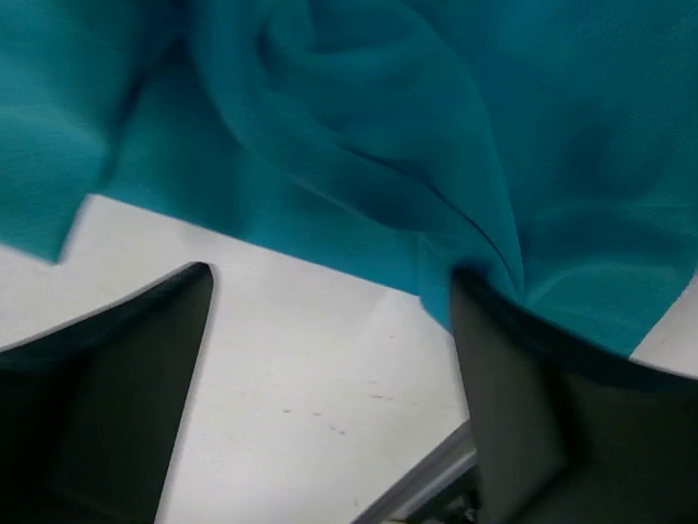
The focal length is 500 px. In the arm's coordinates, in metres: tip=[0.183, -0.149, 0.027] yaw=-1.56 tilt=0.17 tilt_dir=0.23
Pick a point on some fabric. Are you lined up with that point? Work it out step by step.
Fabric: pixel (394, 100)
Spot straight below the gripper: (329, 263)
Error right in the picture: about 0.017 m
Error up in the picture: about 0.053 m
Picture right, in the arm's axes = (cos(yaw), sin(yaw)) = (cos(-1.56), sin(-1.56)) = (0.011, -1.000)
Picture up, in the arm's axes = (-sin(yaw), cos(yaw)) = (1.000, 0.011)
Move = error right * picture right + error up * picture up = 0.017 * (0.011, -1.000) + 0.053 * (1.000, 0.011) = (0.053, -0.016) m
New position = tip + move = (0.183, -0.149) + (0.053, -0.016) = (0.236, -0.165) m
Length of the move = sqrt(0.053^2 + (-0.016)^2) = 0.055 m
Lined up (within 0.02 m)? 0.055 >= 0.02, so no
